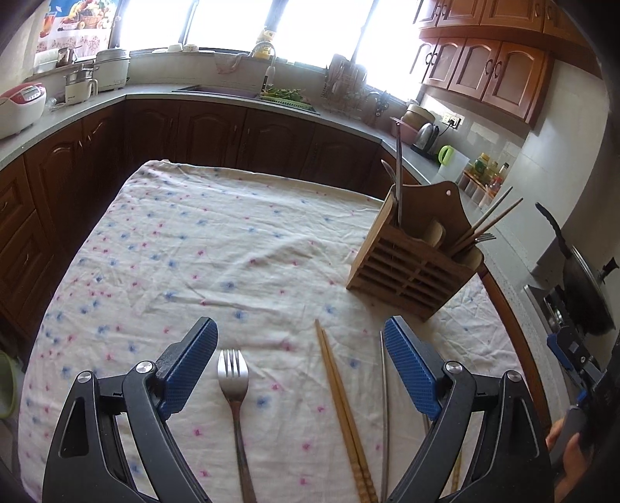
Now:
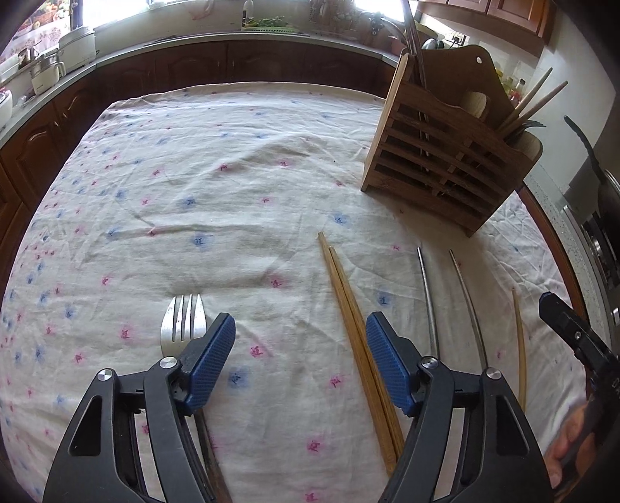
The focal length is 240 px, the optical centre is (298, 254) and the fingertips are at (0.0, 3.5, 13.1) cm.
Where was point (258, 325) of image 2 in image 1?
[276, 372]
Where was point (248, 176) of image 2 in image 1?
[270, 271]
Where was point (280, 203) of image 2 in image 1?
[291, 295]
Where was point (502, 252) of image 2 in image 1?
[451, 333]
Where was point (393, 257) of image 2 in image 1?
[362, 337]
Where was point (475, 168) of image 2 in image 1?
[428, 278]
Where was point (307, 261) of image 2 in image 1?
[307, 337]
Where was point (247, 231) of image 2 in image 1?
[270, 313]
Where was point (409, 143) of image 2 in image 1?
[383, 262]
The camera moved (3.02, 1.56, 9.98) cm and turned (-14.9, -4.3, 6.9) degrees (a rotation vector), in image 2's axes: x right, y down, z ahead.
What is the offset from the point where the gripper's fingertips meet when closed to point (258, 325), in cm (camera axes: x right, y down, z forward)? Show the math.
Same point in image 1: (276, 372)
Lens distortion: small
Without the rotation = (276, 372) rotated by (14.9, 4.3, -6.9) degrees = (305, 302)
Shift in x = 305 − 258 = 47 px
Pixels from centre = 305 − 298 = 7 px
Depth = (focal length × move right − pixels from centre × move ahead) ÷ shift = (240 × 3.02 − 7 × 9.98) ÷ 47 = (724.8 − 69.86) ÷ 47 = 654.94 ÷ 47 = 13.9 cm
Right of the camera ≈ -2.4 cm
Down from the camera ≈ 4.3 cm
Offset = (right, down, depth) − fingertips = (-2.4, 4.3, 13.9) − (0.0, 3.5, 13.1) = (-2.4, 0.8, 0.8) cm
Is that point where the fingertips would close? maybe
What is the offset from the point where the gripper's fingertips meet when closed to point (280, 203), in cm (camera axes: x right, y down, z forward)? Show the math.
Same point in image 1: (291, 295)
Lens distortion: small
Without the rotation = (291, 295) rotated by (14.9, 4.3, -6.9) degrees = (310, 232)
Shift in x = 310 − 280 = 30 px
Pixels from centre = 310 − 298 = 12 px
Depth = (focal length × move right − pixels from centre × move ahead) ÷ shift = (240 × 3.02 − 12 × 9.98) ÷ 30 = (724.8 − 119.76) ÷ 30 = 605.04 ÷ 30 = 20.2 cm
Right of the camera = (x − centre x) × depth ÷ focal length = (280 − 298) × 20.2 ÷ 240 = -1.5 cm
Down from the camera = (y − centre y) × depth ÷ focal length = (203 − 254) × 20.2 ÷ 240 = -4.3 cm
Offset = (right, down, depth) − fingertips = (-1.5, -4.3, 20.2) − (0.0, 3.5, 13.1) = (-1.5, -7.8, 7.1) cm
Is that point where the fingertips would close? no
